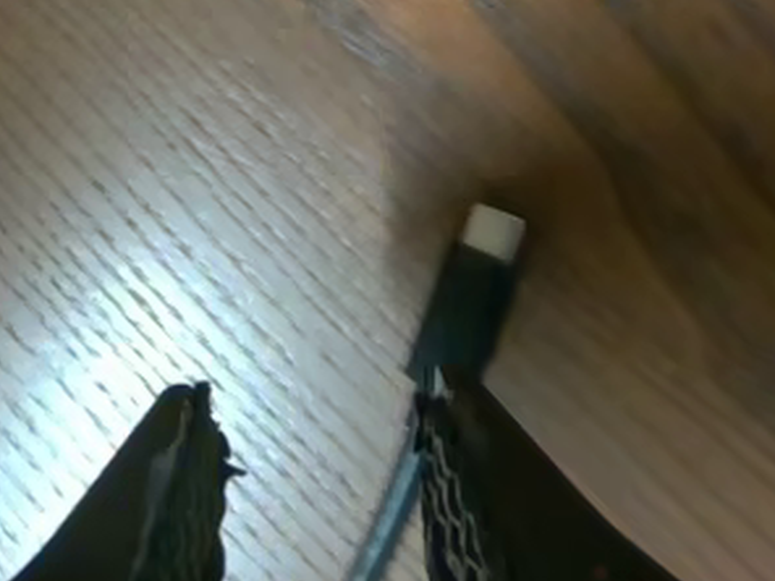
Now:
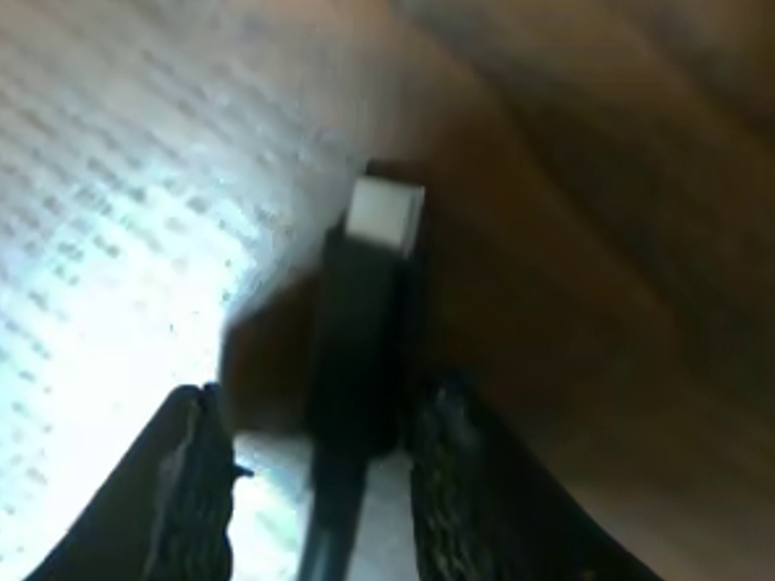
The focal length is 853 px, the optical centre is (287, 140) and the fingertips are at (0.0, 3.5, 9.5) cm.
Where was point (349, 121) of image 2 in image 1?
[477, 159]
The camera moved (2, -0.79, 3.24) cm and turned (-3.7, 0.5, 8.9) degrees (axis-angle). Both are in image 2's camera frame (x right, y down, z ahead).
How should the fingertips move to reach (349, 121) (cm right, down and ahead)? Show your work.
Match in image 1: (477, 159)
Lens distortion: small
Corrected for the turn = (477, 159) rotated by (3.7, -0.5, -8.9) degrees = (466, 75)
Shift in x = 466 - 349 = 117 px
Pixels from centre = 466 - 287 = 179 px
Depth = (focal length × move right - pixels from centre × move ahead) / shift = (853 × 2 - 179 × 3.24) / 117 = (1706 - 579.96) / 117 = 1126.04 / 117 = 9.6 cm
Right of the camera = (x - centre x) × depth / focal length = (349 - 287) × 9.6 / 853 = 0.7 cm
Down from the camera = (y - centre y) × depth / focal length = (121 - 140) × 9.6 / 853 = -0.2 cm
Offset = (right, down, depth) - fingertips = (0.7, -0.2, 9.6) - (0.0, 3.5, 9.5) = (0.7, -3.7, 0.1) cm
Would closing now pinch that exact spot? no
